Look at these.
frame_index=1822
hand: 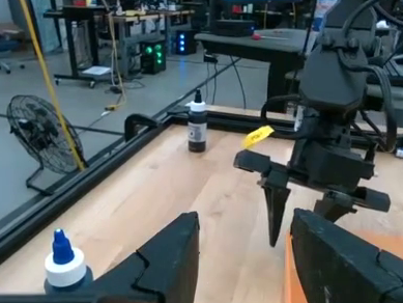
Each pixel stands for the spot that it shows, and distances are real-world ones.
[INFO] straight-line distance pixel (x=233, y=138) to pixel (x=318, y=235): 64 cm
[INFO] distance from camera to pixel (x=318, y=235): 8 cm
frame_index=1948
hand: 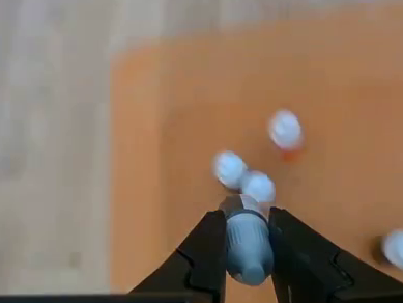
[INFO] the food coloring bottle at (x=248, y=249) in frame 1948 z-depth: 9 cm
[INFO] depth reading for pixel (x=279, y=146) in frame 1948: 20 cm
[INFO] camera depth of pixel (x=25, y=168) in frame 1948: 26 cm
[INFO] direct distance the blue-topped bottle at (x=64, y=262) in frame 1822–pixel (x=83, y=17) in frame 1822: 437 cm
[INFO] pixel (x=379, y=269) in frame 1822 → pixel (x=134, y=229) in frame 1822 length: 39 cm
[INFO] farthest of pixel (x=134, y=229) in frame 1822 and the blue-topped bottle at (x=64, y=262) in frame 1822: pixel (x=134, y=229) in frame 1822
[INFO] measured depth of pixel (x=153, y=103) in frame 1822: 373 cm
